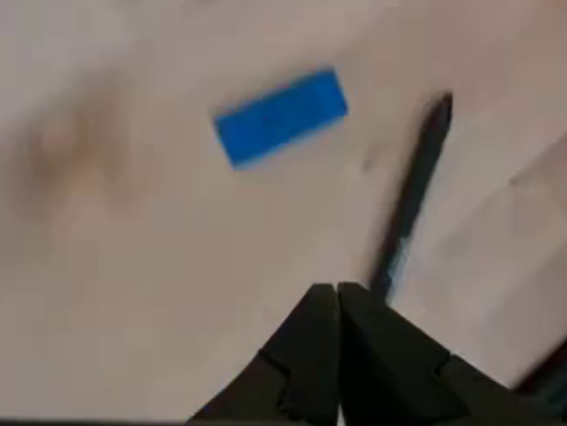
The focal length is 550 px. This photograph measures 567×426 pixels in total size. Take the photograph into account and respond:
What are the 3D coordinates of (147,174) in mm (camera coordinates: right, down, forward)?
(-50, -14, 201)

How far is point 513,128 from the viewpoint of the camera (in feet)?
0.83

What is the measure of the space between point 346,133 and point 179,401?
0.420 feet

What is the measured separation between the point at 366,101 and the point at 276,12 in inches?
2.01

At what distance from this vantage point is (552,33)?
25.0 cm

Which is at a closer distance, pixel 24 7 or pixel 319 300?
pixel 319 300

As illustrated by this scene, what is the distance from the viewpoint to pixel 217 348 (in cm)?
22.4

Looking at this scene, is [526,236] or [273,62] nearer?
[273,62]

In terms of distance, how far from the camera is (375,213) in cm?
23.7

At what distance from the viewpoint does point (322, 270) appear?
234 millimetres

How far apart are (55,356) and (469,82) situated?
202 mm

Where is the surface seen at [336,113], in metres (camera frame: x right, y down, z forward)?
(0.021, -0.039, 0.217)

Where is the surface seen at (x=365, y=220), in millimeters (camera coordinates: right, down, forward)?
(35, 3, 236)

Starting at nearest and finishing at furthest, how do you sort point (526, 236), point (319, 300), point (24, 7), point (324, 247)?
point (319, 300), point (24, 7), point (324, 247), point (526, 236)

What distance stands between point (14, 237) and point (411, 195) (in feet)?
0.51

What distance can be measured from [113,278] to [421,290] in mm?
136

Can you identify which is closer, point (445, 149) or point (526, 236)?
point (445, 149)

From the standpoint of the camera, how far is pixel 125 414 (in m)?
0.22

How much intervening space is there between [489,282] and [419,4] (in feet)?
0.43

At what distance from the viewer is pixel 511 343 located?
0.28 m

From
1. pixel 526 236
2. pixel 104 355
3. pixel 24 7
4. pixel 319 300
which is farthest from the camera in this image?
pixel 526 236

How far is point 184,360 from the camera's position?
0.723 ft

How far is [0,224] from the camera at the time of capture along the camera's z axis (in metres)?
0.19
